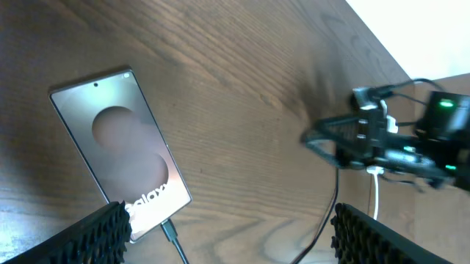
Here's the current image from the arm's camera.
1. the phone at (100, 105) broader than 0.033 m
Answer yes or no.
yes
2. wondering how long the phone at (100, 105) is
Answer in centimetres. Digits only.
16.1
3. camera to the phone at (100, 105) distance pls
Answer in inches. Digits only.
8.9
